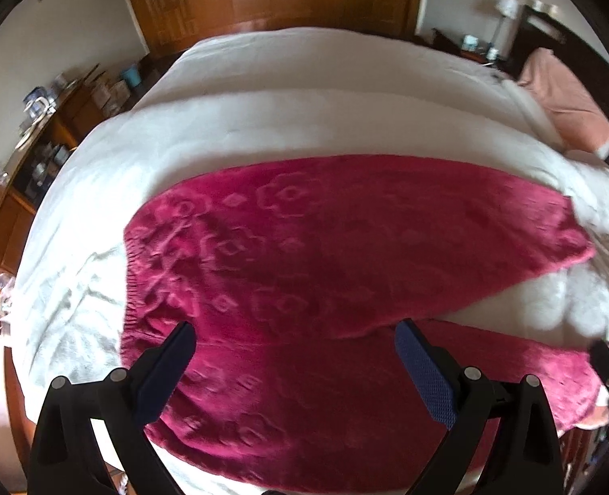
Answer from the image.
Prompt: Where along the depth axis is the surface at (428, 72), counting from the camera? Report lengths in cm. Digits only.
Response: 69.4

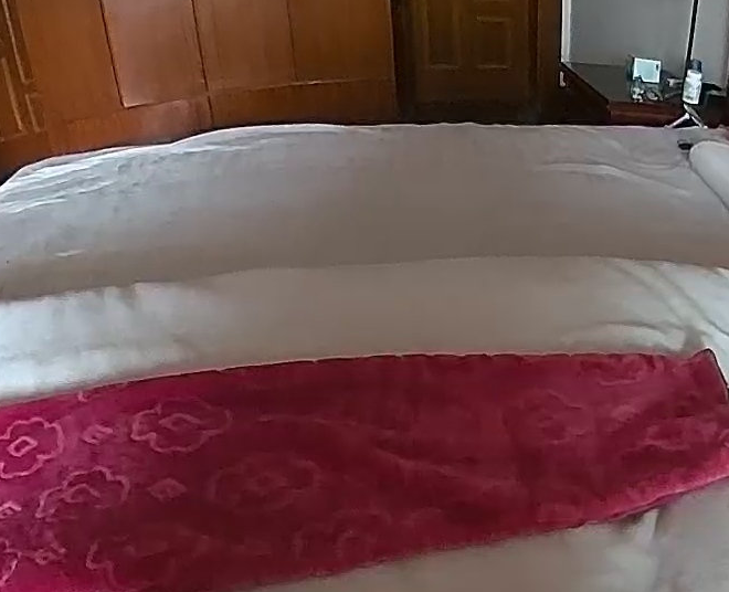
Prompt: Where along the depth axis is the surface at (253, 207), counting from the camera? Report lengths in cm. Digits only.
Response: 124.4

